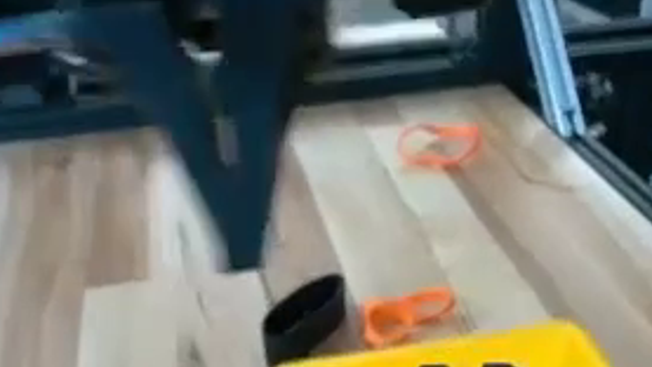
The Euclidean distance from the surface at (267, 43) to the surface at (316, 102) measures 38.7 cm.
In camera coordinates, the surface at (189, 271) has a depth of 41.1 cm.
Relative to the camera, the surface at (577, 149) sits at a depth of 51.6 cm.
